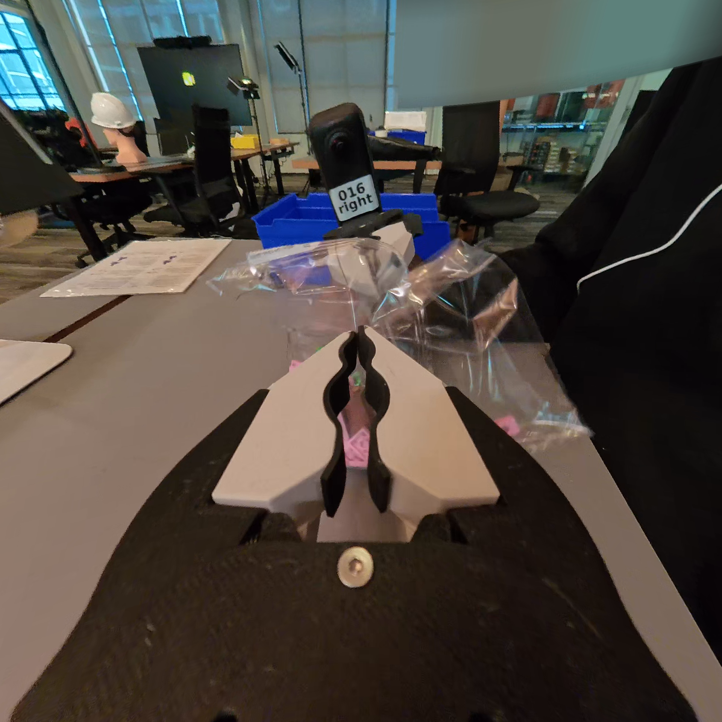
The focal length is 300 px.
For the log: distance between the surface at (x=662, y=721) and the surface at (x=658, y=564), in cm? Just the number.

21.1

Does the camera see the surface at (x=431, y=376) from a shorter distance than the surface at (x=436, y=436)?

No.

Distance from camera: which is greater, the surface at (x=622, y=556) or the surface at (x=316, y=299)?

surface at (x=622, y=556)

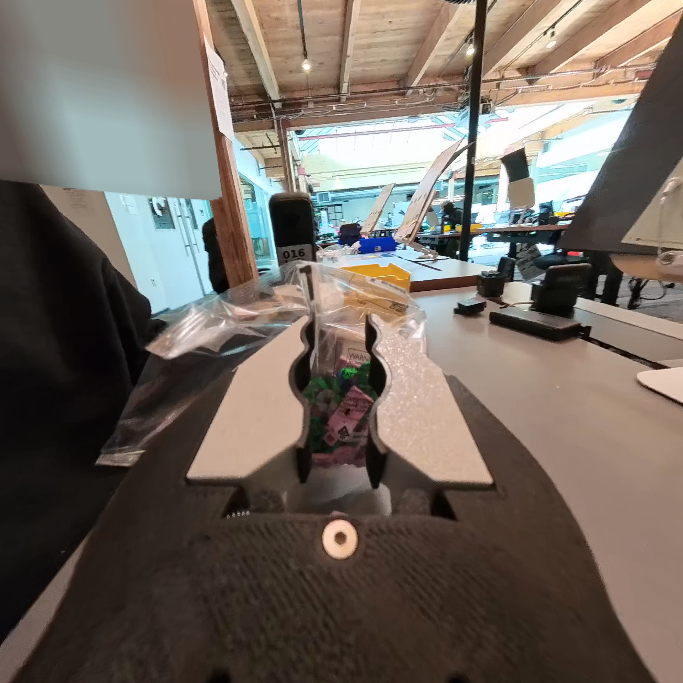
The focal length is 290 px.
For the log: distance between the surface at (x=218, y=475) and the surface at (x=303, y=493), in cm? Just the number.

18.9

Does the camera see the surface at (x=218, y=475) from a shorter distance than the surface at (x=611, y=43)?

Yes.

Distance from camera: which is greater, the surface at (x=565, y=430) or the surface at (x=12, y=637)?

surface at (x=565, y=430)

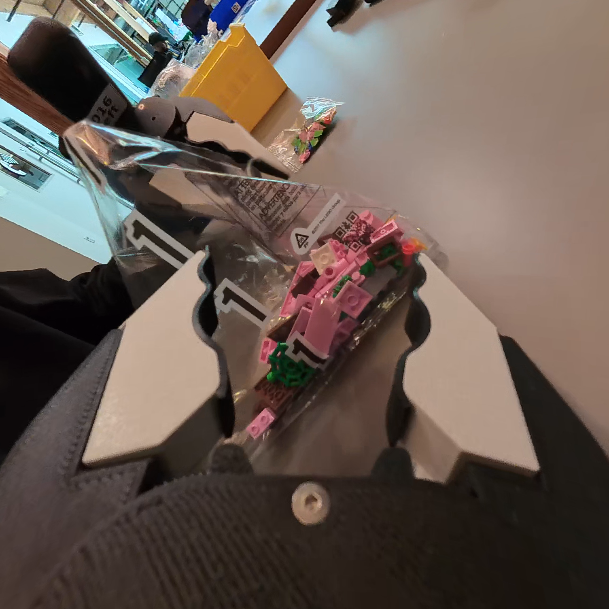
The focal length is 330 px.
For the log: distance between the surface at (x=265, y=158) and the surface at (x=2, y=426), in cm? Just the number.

30.5

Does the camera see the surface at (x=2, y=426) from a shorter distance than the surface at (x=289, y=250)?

No.

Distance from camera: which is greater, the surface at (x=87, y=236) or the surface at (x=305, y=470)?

surface at (x=87, y=236)

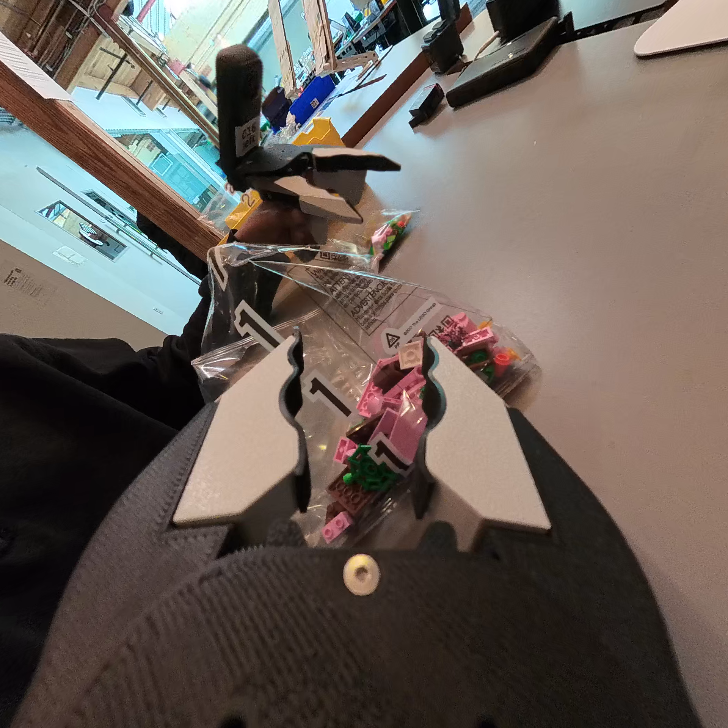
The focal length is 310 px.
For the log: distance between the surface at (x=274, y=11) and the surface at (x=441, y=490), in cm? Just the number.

274.5

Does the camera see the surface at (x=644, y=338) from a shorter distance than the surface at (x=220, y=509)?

No.

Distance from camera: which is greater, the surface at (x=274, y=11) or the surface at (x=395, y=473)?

surface at (x=274, y=11)

